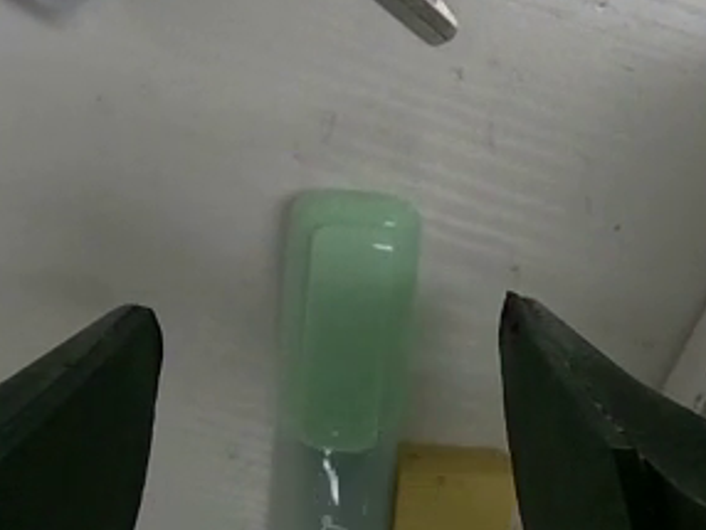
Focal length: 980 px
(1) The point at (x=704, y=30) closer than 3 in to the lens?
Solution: No
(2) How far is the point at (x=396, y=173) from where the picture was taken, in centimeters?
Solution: 18.2 cm
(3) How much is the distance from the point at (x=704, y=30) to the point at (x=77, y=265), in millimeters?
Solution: 125 mm
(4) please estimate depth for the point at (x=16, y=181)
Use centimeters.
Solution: 18.2 cm
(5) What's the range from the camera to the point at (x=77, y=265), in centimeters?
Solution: 18.6 cm
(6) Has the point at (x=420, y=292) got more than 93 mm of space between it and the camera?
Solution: Yes
